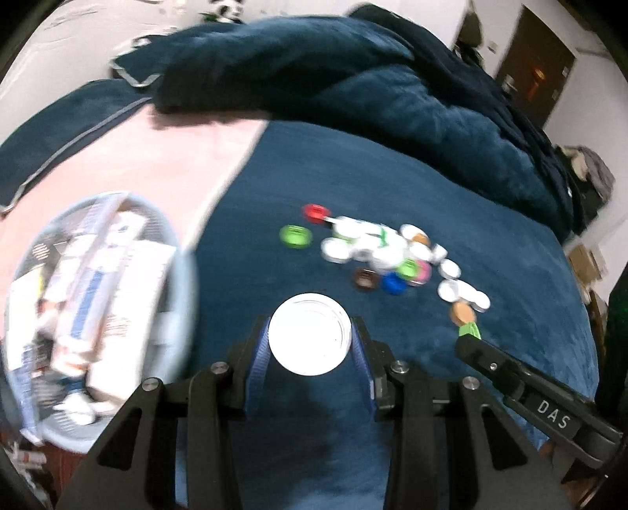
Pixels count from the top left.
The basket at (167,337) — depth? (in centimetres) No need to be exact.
roughly 13 cm

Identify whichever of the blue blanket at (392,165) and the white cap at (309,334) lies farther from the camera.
the blue blanket

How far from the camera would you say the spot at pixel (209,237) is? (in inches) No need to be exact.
roughly 11 in

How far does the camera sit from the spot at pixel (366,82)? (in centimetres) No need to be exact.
roughly 46 cm

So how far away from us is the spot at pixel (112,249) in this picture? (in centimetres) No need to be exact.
roughly 14 cm

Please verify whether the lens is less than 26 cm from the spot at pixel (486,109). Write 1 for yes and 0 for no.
0

